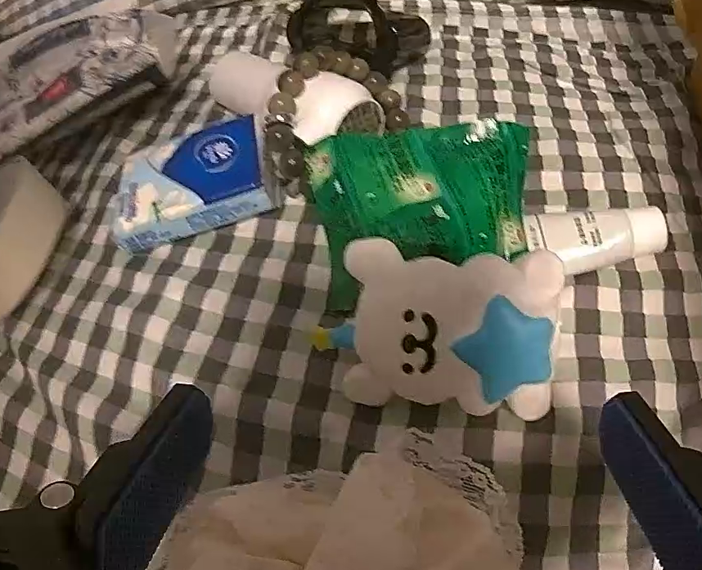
Less than 7 cm between the lens and the blue star near (506, 350)? (Y/N)
N
Note to self: check how much farther the point at (530, 237) is from the camera than the point at (652, 433).
About 9.6 cm
Estimate the distance between the camera and the point at (25, 56).
About 21.9 cm
Under 10 cm from the camera, the point at (335, 250)? (Y/N)
N
Camera-to-point at (310, 338) range?
About 18.0 cm
What's the distance to the point at (677, 255) from the camera position?
About 17.5 cm
